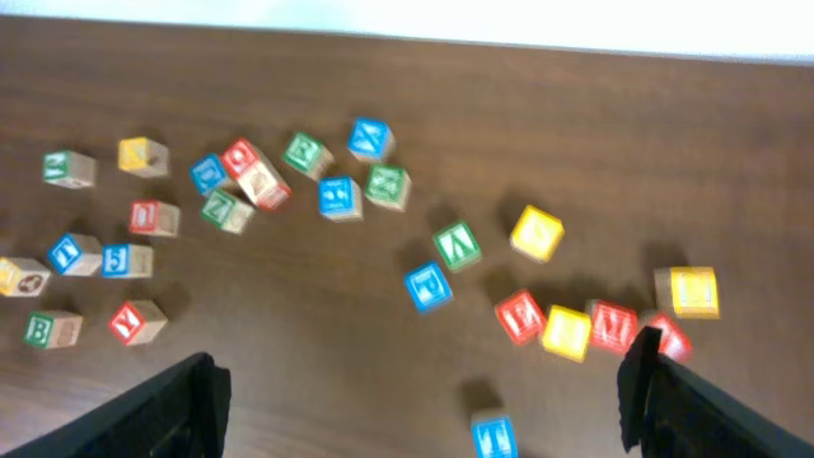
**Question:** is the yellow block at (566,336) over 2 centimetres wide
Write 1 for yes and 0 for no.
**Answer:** 1

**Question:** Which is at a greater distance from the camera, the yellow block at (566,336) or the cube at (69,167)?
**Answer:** The cube

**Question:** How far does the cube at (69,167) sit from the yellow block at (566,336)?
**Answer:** 50.5 centimetres

